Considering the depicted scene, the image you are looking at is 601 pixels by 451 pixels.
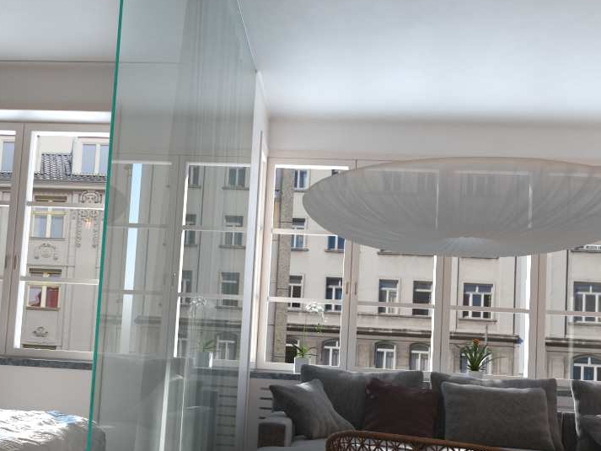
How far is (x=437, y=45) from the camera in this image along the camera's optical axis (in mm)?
4548

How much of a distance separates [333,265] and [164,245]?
60.6 meters

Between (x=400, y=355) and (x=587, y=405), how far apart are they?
2191 inches

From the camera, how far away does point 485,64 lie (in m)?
4.80

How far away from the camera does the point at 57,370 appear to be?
4719mm

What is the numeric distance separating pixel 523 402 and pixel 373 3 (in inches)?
101

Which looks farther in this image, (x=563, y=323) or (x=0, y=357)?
(x=563, y=323)

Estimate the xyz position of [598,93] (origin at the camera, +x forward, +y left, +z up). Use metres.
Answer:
(5.19, -1.97, 0.87)

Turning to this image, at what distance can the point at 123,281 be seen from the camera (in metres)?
2.09

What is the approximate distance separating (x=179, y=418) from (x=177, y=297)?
1.67ft

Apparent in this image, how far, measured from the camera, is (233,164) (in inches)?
162

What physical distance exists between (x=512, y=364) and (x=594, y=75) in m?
53.9

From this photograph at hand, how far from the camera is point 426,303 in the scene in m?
59.5

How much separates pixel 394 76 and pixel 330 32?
0.76 m

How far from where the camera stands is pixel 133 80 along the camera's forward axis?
2154 mm

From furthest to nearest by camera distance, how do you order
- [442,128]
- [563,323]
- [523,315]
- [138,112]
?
1. [523,315]
2. [563,323]
3. [442,128]
4. [138,112]

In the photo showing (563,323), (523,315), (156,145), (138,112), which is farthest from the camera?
(523,315)

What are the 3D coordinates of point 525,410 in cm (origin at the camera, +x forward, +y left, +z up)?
(467, -141, -116)

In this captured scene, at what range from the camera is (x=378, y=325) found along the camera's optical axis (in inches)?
2386

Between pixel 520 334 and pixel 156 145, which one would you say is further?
pixel 520 334

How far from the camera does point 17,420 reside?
3334 millimetres

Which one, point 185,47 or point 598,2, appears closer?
point 185,47

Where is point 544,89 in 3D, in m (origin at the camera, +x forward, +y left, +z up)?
(5.17, -1.62, 0.89)
